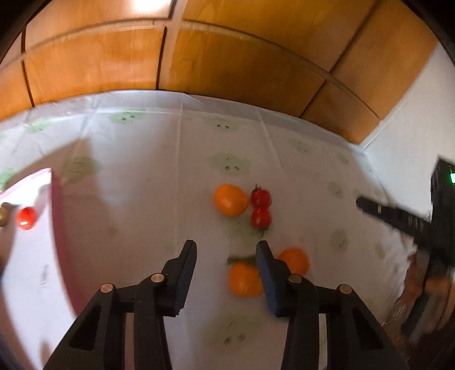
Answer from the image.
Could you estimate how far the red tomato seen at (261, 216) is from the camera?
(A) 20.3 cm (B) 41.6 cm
A
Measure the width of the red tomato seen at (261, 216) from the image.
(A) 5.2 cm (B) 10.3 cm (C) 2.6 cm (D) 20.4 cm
C
